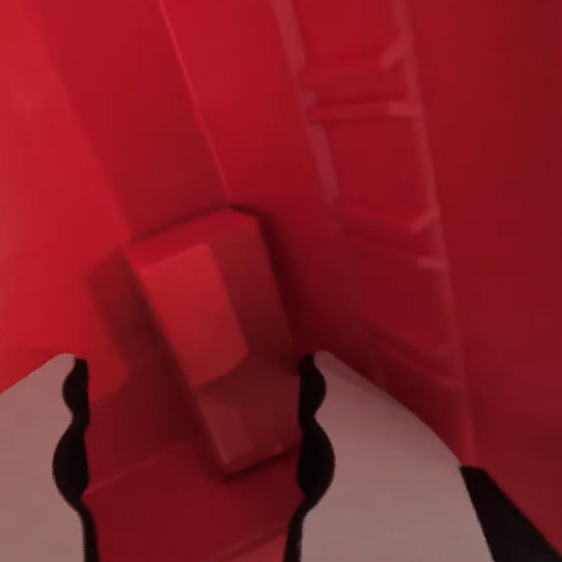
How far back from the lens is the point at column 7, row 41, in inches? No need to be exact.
5in
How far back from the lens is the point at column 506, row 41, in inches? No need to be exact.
3in
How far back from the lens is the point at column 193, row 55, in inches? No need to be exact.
5in
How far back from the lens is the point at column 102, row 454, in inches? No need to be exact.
6in
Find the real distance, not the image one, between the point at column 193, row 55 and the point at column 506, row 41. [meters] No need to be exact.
0.08m
